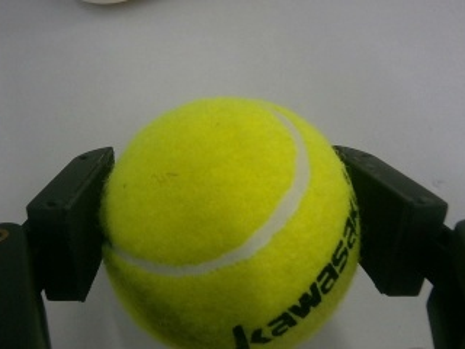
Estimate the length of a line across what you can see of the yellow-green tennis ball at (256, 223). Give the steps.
Physical size ≈ 6.3 cm
Endpoints: (103, 223), (358, 223)
Size in pixels = 358 − 103 = 255 px
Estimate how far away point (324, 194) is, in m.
0.070
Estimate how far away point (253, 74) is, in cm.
14.3
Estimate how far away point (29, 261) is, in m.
0.062
